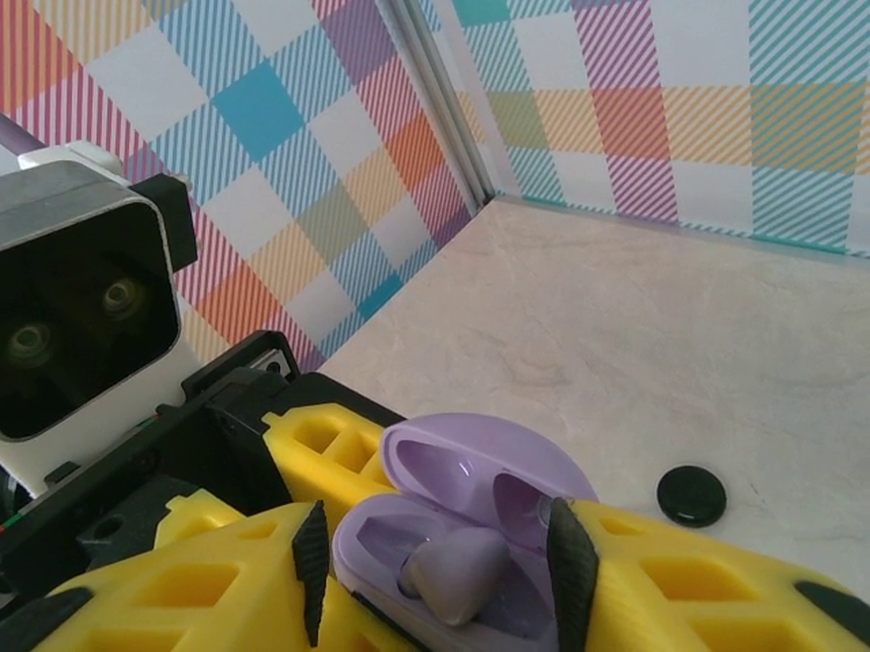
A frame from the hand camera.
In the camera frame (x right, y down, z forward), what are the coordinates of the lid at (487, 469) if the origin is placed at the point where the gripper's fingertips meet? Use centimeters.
(1.0, -0.9, 0.7)
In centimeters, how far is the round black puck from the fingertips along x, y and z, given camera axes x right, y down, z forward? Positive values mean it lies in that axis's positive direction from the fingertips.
(20.1, 9.4, 31.8)
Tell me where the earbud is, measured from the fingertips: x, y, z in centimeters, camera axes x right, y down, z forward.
(0.3, 0.7, -0.5)
